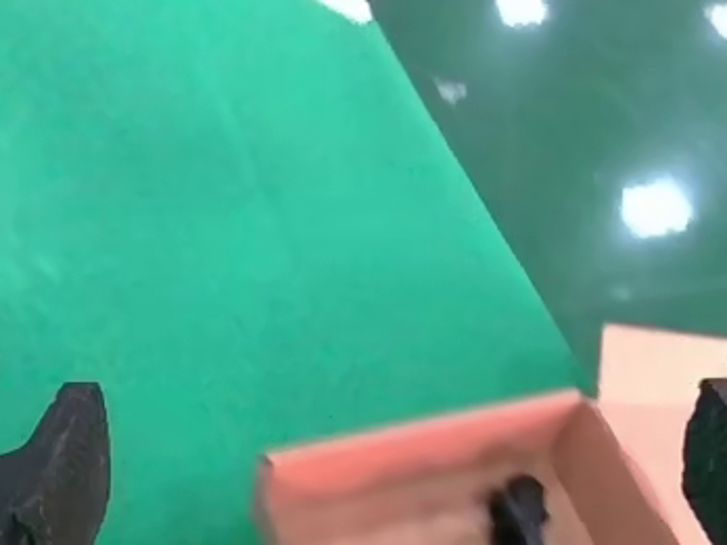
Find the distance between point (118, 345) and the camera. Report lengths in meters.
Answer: The depth is 0.499 meters.
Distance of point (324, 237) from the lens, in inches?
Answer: I'd say 23.1 inches.
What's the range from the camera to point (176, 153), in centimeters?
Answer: 61.8 centimeters, roughly.
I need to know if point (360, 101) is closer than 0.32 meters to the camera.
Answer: no
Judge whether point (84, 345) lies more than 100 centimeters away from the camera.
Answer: no
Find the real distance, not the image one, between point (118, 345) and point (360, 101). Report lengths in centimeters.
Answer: Close to 29.1 centimeters.
